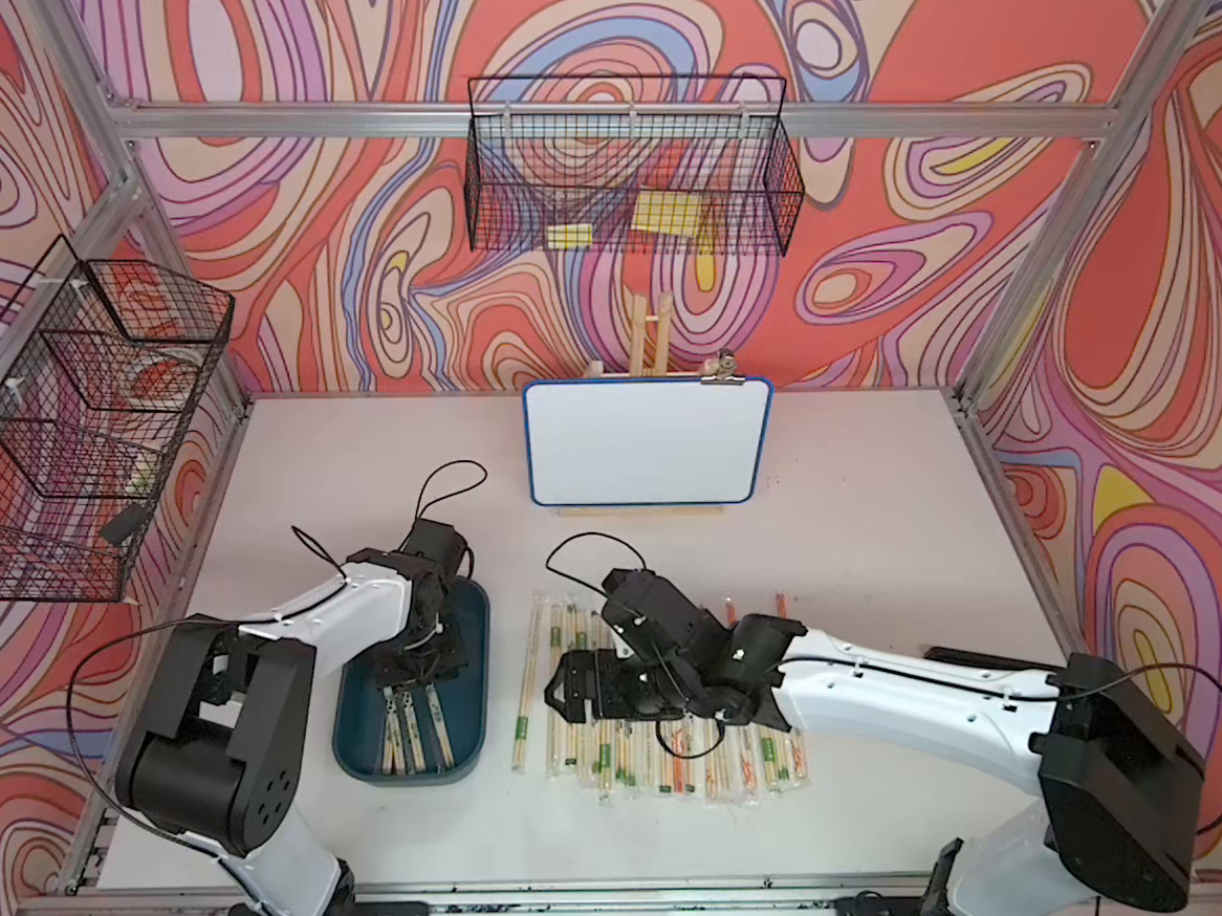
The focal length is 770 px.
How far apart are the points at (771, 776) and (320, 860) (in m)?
0.48
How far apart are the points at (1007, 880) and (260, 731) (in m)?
0.54
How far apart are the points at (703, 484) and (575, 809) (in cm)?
42.9
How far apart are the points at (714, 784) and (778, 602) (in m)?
0.25
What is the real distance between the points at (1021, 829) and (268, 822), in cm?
52.4
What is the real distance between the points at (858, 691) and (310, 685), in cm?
36.9
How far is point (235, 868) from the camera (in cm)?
53.2
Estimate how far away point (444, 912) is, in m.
0.78
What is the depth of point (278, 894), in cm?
57.7
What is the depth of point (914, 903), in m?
0.76
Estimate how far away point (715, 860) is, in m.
0.82
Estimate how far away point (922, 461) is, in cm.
114.7
